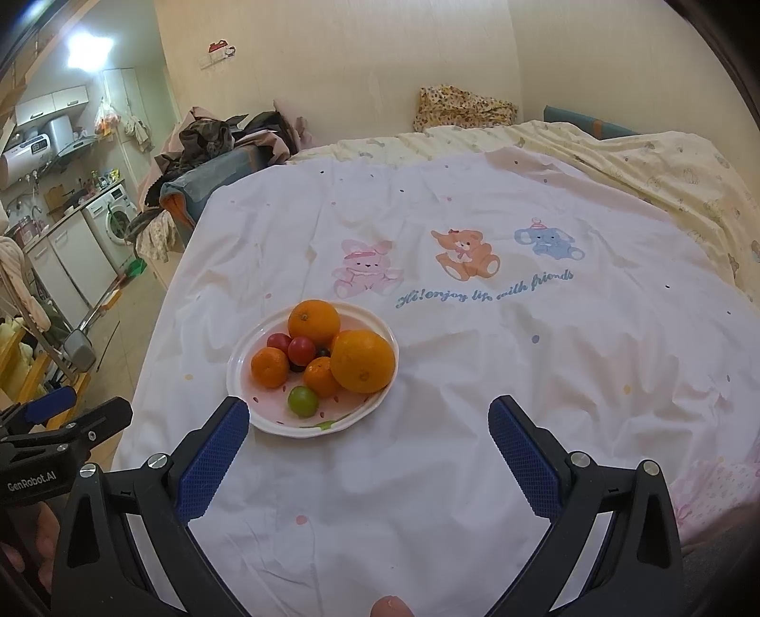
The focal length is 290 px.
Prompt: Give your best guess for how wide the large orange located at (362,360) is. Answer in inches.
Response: Edge to edge, the large orange located at (362,360) spans 2.4 inches.

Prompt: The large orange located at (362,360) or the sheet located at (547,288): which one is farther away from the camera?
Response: Of the pair the large orange located at (362,360) and the sheet located at (547,288), the one farther out is the sheet.

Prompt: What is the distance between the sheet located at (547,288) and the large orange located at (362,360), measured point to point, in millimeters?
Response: In the real scene, the sheet located at (547,288) and the large orange located at (362,360) are separated by 270 millimeters, point to point.

